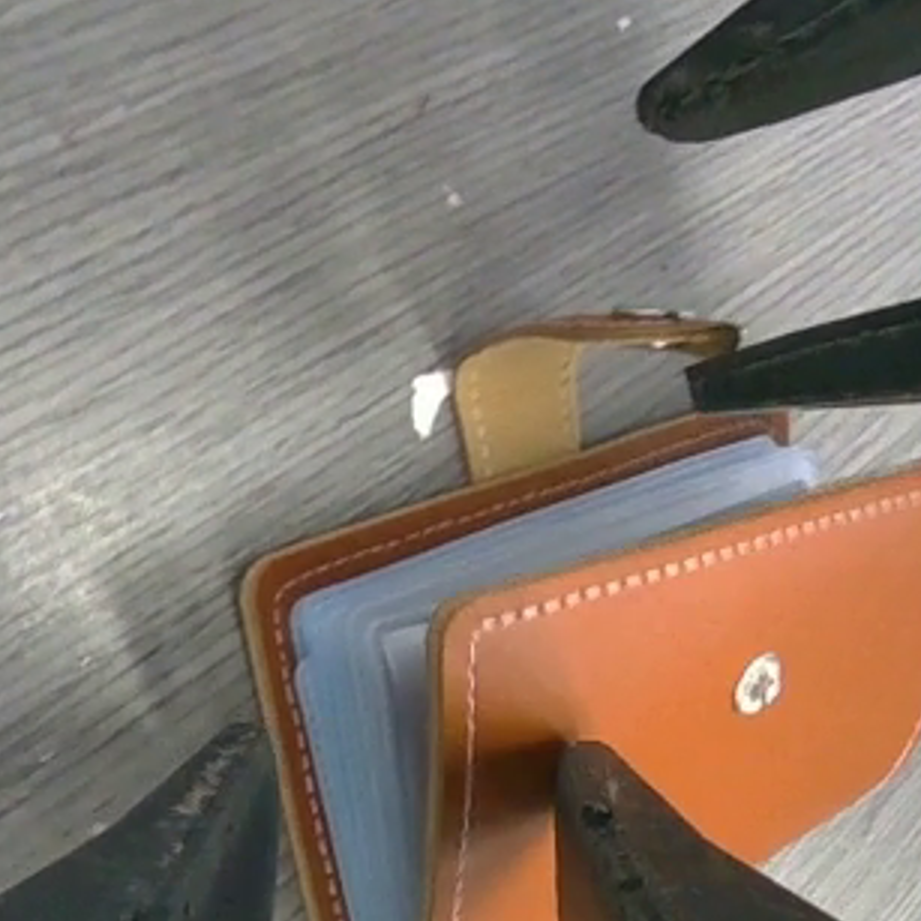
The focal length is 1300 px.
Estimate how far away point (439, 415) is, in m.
0.18
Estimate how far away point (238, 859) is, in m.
0.12
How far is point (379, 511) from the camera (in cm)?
17.2
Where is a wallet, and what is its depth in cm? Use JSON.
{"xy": [682, 604], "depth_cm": 15.1}
